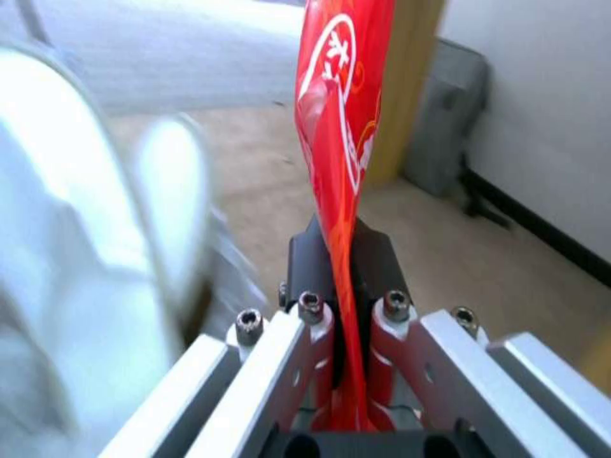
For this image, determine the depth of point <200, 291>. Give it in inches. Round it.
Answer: Approx. 10 inches.
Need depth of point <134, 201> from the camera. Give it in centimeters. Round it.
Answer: Approx. 24 centimeters.
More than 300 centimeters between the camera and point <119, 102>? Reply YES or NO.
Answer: NO.
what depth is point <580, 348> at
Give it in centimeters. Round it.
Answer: Approx. 75 centimeters.
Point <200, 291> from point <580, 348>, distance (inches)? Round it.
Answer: Approx. 36 inches.
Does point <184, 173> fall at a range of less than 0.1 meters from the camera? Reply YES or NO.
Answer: NO.
